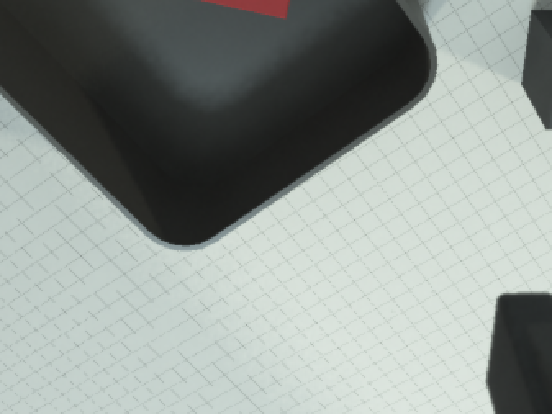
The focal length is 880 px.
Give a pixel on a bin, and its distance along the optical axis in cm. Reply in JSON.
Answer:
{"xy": [125, 33], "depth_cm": 35.6}

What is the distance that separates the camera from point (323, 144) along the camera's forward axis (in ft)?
1.111

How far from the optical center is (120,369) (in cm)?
44.6

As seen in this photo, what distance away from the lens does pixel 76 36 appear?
357 millimetres

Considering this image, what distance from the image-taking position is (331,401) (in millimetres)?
453

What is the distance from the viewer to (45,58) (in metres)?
0.355

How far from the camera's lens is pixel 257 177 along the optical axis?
1.180 ft

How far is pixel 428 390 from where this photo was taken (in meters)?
0.448

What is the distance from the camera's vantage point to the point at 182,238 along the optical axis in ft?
1.154
